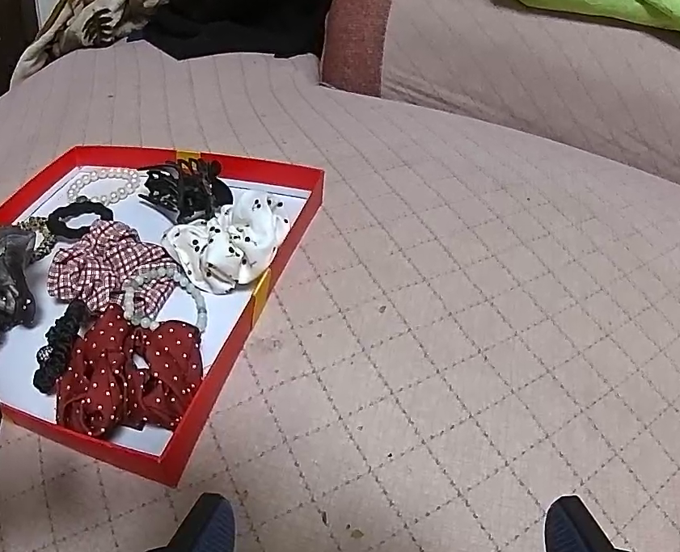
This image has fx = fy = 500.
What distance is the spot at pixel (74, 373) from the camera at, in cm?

Approximately 23.9 cm.

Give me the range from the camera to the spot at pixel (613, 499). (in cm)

Somewhere near 22.2 cm.

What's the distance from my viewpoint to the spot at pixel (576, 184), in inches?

Roughly 18.7 in.

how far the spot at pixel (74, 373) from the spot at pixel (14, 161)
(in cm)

Just about 40.4 cm.

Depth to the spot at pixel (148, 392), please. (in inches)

Maybe 9.1 in.

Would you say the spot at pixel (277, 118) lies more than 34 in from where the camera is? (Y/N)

N

